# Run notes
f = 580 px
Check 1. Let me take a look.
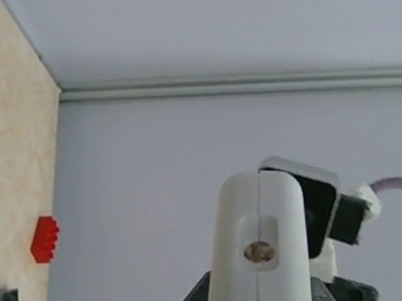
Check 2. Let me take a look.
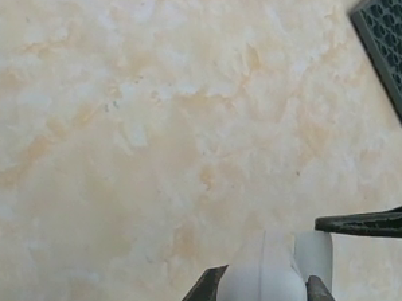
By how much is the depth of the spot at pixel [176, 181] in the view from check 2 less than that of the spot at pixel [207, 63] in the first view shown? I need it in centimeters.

67.6

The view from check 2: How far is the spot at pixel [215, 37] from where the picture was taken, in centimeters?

41.2

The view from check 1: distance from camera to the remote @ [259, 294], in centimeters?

9.5

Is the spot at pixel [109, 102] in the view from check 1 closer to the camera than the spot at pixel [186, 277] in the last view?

nope

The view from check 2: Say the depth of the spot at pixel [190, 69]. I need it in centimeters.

38.6

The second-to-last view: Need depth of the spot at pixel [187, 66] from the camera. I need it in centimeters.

103.2

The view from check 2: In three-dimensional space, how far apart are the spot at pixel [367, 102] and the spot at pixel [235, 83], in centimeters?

18.4

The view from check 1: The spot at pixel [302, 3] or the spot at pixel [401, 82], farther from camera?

spot at pixel [401, 82]

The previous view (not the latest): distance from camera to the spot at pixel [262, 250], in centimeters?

10.3

